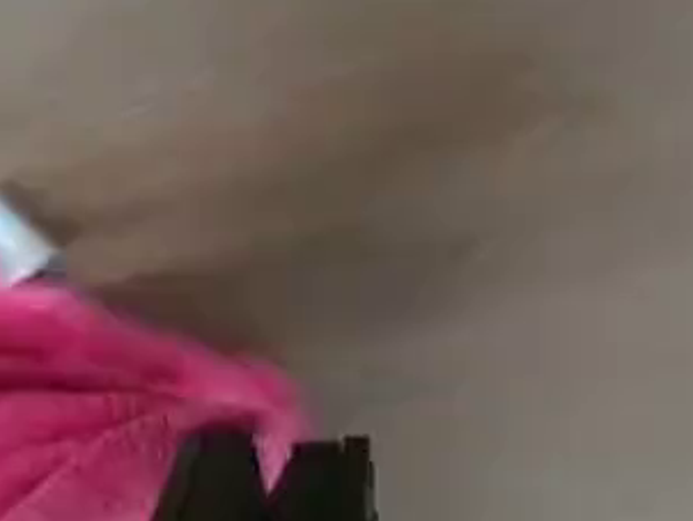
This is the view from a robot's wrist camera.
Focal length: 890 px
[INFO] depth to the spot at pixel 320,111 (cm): 23.9
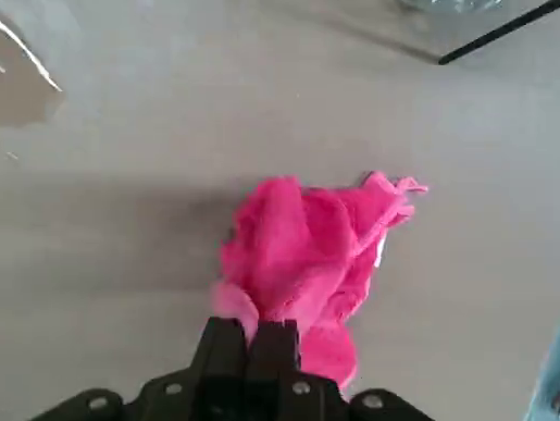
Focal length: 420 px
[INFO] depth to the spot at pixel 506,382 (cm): 39.0
